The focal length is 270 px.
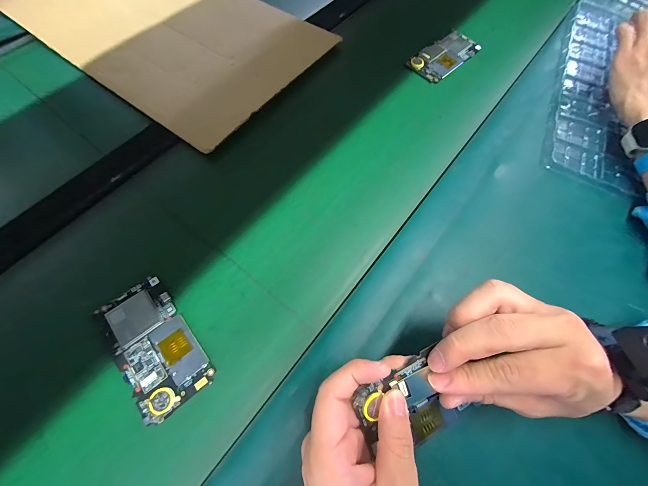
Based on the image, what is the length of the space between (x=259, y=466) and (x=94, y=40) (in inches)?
24.65

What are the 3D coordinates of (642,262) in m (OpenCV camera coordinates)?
(0.369, 0.022, 0.317)

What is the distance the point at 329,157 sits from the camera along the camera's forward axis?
355mm

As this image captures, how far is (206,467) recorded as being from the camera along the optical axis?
9.06 inches

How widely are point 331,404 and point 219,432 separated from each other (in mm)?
131

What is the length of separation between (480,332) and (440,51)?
0.461 meters

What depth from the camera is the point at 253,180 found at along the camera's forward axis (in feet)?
1.133

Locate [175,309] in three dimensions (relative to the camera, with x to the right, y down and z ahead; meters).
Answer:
(-0.149, 0.067, 0.274)

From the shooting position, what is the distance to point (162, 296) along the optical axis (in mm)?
275

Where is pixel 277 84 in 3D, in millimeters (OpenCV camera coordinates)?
(-67, -228, 393)

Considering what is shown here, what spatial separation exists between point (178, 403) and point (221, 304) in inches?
3.60

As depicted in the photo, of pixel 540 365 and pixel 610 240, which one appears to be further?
pixel 610 240

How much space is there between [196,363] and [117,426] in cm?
7.8

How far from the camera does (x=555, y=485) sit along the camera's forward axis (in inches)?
9.21

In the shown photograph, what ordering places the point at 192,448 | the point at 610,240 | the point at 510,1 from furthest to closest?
the point at 510,1, the point at 610,240, the point at 192,448

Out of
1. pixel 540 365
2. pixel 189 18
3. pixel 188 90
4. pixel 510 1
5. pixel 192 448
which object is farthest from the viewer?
pixel 510 1

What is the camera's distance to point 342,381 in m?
0.179

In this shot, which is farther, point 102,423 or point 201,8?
point 201,8

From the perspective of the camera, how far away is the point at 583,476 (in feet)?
0.783

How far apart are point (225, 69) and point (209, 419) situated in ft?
1.467

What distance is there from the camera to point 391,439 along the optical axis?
171mm

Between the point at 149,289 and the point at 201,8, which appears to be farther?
the point at 201,8

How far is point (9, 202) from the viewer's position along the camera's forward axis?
1.303 feet
